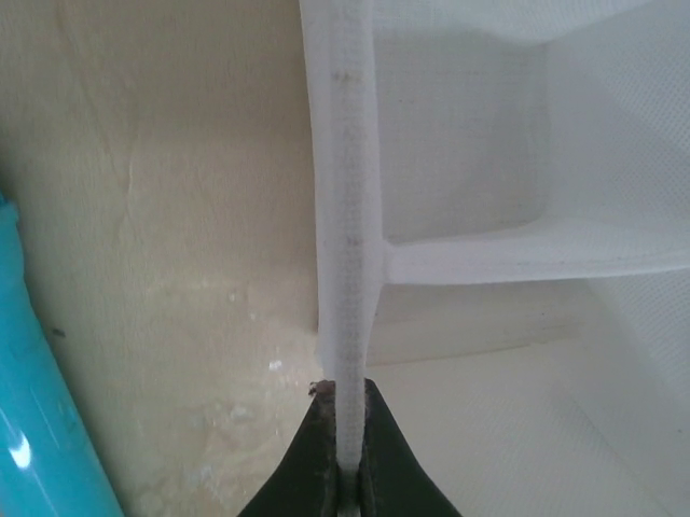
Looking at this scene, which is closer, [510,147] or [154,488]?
[510,147]

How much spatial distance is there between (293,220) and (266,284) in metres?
0.029

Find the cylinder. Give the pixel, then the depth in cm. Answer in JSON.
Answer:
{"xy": [43, 431], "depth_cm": 14.9}

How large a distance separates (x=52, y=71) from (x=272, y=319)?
0.392 ft

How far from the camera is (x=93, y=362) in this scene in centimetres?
17.3

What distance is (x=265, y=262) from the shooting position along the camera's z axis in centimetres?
16.9

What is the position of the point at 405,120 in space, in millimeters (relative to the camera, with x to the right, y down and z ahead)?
(24, -51, 157)

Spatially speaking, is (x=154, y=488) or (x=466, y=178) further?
(x=154, y=488)

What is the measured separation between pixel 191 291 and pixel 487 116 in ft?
0.441

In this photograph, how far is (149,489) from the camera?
193mm

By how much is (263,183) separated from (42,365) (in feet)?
0.337

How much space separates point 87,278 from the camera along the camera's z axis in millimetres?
164

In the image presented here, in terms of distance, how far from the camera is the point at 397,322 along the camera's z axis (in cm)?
17.2

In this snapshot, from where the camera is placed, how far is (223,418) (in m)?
0.187

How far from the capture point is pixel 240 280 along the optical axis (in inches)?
6.71

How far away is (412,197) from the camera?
0.163m

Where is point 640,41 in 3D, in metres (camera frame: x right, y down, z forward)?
(0.098, -0.070, 0.135)
